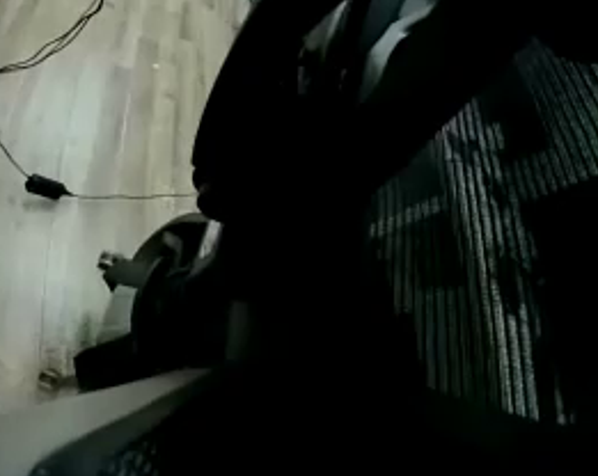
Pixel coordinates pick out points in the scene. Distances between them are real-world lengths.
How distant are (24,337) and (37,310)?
0.267ft

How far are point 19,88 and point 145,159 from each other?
488 millimetres

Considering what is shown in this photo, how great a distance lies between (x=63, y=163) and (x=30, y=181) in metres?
0.15

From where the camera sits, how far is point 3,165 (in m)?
0.77

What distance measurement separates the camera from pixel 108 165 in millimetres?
1002

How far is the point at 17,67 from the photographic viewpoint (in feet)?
2.75

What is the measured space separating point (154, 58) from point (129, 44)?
0.385 feet

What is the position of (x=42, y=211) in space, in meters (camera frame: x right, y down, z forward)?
(-0.727, -0.064, 0.829)

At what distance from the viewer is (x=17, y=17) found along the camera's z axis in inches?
33.58

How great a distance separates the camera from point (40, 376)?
0.73m

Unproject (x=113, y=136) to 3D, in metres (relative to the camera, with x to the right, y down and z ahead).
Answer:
(-0.623, -0.340, 1.033)

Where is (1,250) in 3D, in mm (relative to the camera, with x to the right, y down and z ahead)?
(-786, 49, 732)

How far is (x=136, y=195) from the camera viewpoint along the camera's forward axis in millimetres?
1045

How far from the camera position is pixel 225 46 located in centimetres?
152.7

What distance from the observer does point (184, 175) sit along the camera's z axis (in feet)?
3.91

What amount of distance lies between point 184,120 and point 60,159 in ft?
1.66

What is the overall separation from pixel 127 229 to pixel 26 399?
1.842 feet

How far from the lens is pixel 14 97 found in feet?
2.70
